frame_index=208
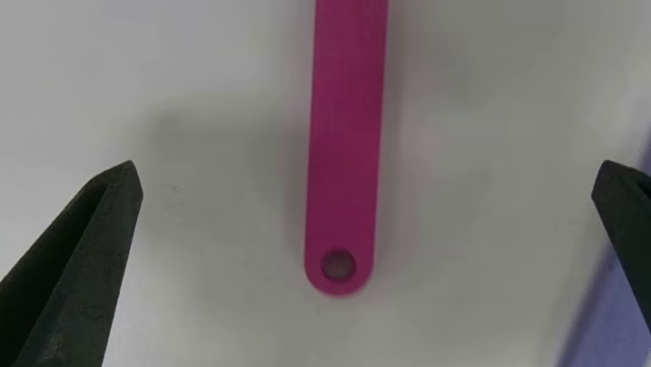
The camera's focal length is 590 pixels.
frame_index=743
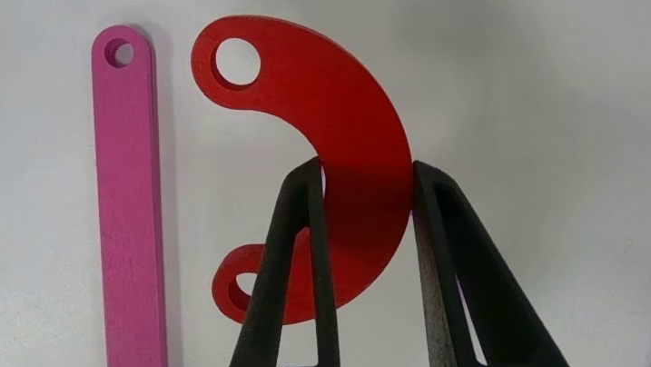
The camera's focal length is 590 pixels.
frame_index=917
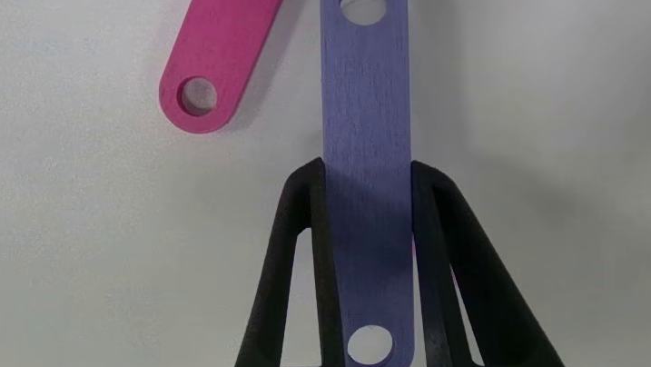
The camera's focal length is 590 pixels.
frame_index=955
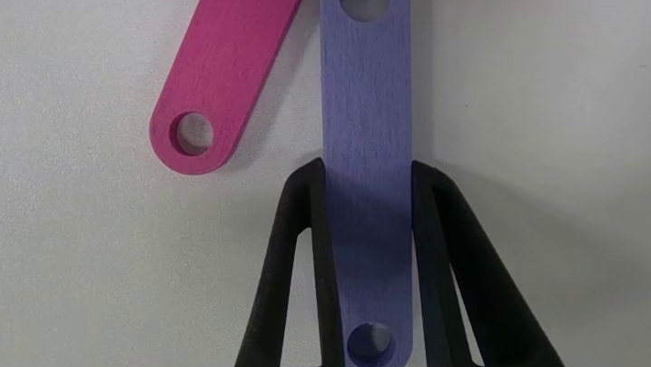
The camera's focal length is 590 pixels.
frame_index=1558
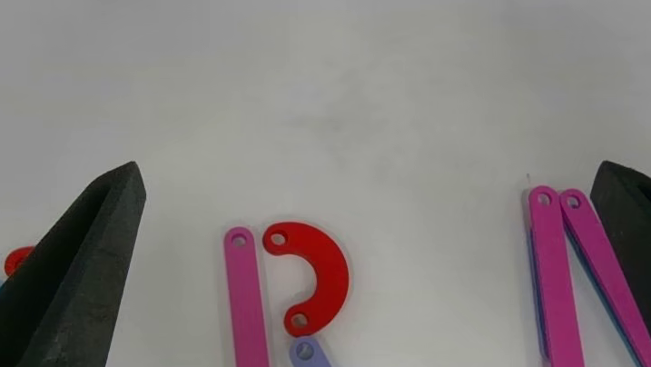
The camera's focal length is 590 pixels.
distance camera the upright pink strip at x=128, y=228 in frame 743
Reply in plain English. The camera is 184 millimeters from the upright pink strip at x=128, y=228 in frame 743.
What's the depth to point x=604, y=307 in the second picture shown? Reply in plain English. The depth is 181 millimeters.
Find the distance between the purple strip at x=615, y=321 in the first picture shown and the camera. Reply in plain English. 150 millimeters from the camera.
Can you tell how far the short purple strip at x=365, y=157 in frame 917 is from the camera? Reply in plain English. It's roughly 117 millimeters from the lens.
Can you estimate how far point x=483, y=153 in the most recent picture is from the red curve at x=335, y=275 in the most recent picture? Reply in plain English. Looks like 138 millimeters.
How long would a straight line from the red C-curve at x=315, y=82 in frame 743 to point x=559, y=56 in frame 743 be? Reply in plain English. Best guess: 97 millimeters.
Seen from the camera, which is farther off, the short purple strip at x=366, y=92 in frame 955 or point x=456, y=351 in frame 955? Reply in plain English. My answer is the short purple strip at x=366, y=92 in frame 955.
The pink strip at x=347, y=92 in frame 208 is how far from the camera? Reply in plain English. Roughly 148 millimeters.
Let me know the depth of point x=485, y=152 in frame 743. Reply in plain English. 183 millimeters.
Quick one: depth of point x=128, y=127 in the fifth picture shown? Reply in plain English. Close to 378 millimeters.
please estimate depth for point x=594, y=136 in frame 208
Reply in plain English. Estimated at 157 millimeters.
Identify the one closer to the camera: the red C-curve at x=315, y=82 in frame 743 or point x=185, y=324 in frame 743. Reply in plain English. I'd say the red C-curve at x=315, y=82 in frame 743.
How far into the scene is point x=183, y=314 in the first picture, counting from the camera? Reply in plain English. I'd estimate 163 millimeters.
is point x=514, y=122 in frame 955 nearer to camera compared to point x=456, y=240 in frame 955 nope
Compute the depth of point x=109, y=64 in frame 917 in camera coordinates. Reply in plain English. I'd estimate 138 millimeters.
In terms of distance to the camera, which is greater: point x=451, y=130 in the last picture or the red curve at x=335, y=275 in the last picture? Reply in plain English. Point x=451, y=130 in the last picture is further.
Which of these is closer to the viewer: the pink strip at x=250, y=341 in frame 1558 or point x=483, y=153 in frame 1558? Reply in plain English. The pink strip at x=250, y=341 in frame 1558 is the nearer one.
